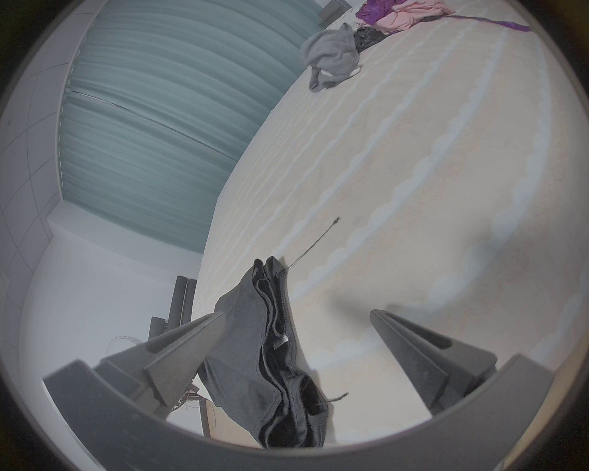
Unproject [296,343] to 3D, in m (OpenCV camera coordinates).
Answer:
(0.002, 0.114, 0.150)

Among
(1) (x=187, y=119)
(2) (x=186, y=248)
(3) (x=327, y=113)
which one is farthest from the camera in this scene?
(2) (x=186, y=248)

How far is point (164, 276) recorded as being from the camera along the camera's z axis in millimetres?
1823

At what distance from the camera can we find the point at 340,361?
10.9cm

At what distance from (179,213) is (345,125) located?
2.148 m

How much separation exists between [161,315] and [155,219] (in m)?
1.239

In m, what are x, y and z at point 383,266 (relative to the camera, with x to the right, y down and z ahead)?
(0.068, 0.023, 0.113)

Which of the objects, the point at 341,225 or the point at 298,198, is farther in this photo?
the point at 298,198

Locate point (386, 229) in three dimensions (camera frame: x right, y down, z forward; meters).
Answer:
(0.075, -0.006, 0.119)

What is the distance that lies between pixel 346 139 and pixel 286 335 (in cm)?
25.8

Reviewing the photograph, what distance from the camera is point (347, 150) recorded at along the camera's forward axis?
0.187m

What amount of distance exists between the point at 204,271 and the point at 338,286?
0.749m

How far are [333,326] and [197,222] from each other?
220.4 cm

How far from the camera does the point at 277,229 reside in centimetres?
26.0

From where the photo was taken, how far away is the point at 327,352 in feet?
0.396

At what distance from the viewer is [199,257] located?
2270 millimetres

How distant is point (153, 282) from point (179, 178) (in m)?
1.465

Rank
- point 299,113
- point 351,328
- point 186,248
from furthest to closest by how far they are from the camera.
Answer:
1. point 186,248
2. point 299,113
3. point 351,328

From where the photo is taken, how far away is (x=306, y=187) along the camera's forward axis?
23.3 centimetres

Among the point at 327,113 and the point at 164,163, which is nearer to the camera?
the point at 327,113

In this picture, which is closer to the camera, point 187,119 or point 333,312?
point 333,312

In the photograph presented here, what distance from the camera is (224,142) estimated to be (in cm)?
130.9

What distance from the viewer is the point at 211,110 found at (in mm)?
1078
